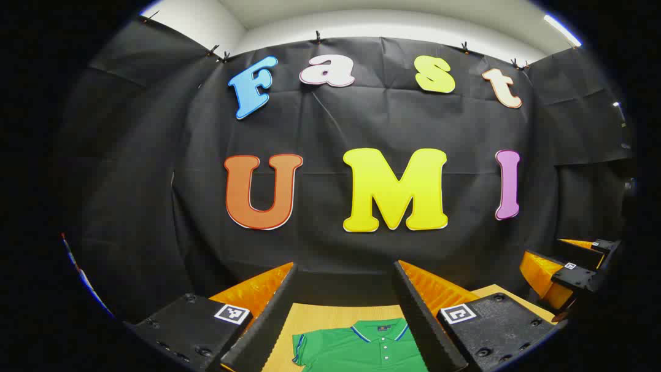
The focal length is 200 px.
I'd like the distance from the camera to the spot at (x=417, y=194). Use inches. 22.4 in or so.
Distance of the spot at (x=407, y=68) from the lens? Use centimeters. 63.2 cm, roughly.
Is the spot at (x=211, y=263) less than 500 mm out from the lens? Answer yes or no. No.
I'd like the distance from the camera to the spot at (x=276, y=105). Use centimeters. I'd estimate 67.3 cm.
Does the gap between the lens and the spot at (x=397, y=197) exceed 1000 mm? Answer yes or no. No.
